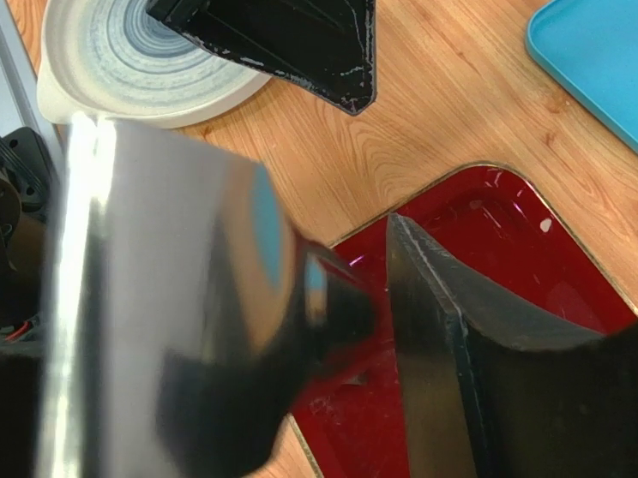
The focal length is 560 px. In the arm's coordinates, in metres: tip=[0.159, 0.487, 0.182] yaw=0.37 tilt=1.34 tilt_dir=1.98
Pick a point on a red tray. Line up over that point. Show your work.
Red tray: at (482, 211)
Where the gripper would land: (361, 331)
Offset right in the image ≈ 0.069 m
Offset up in the image ≈ 0.062 m
Image right, in the arm's axes = (cos(yaw), sin(yaw)) = (cos(0.37), sin(0.37)) = (0.932, 0.362)
Image up, in the arm's axes = (-sin(yaw), cos(yaw)) = (-0.362, 0.932)
Move = offset right × image right + offset up × image up = 0.069 × (0.932, 0.362) + 0.062 × (-0.362, 0.932) = (0.042, 0.083) m
New position = tip + move = (0.159, 0.487) + (0.042, 0.083) = (0.201, 0.570) m
Distance to move = √(0.042² + 0.083²) = 0.093 m
Lined up before moving (within 0.02 m)? 0.093 ≥ 0.02, so no
